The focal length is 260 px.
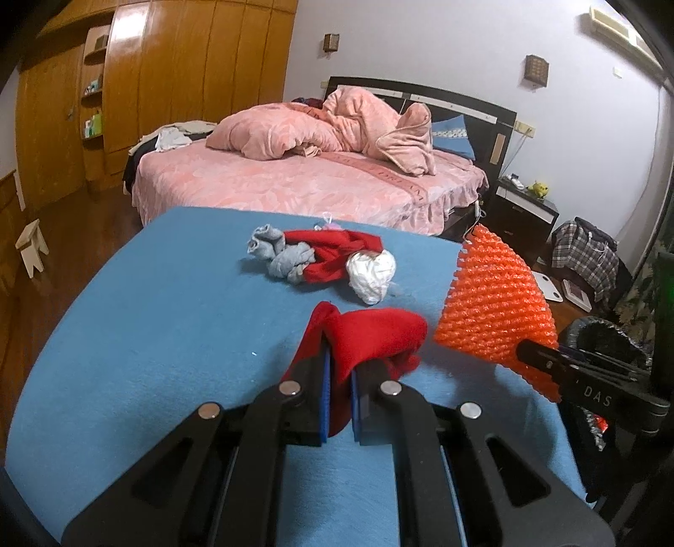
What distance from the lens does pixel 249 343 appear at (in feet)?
0.70

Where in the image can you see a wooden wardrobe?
[168, 76]

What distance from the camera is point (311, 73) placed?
240.0 centimetres

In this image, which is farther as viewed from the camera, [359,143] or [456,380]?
[359,143]

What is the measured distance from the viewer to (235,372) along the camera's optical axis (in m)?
0.19

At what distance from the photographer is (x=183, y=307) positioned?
0.23m

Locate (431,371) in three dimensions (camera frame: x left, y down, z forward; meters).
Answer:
(-0.084, 0.086, 0.213)

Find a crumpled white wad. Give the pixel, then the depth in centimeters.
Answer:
(371, 272), 25.1 centimeters

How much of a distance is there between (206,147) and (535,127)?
2.22 meters

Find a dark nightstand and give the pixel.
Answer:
(522, 206)

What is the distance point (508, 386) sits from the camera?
0.20 m

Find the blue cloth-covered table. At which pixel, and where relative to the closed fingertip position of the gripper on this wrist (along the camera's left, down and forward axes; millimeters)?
[168,320], offset (167, 8, 81)

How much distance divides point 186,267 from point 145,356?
0.437 feet

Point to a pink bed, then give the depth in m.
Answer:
[294, 177], 0.723 m

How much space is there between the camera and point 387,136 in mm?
917

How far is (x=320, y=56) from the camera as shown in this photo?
2.21 m

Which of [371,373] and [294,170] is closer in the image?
[371,373]

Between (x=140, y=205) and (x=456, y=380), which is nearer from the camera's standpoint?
(x=456, y=380)

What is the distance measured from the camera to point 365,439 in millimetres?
64

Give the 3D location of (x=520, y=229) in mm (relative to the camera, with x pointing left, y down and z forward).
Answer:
(-1244, -325, 1442)

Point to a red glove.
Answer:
(371,337)

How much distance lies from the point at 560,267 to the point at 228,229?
6.732 ft

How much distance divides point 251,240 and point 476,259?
0.21 m
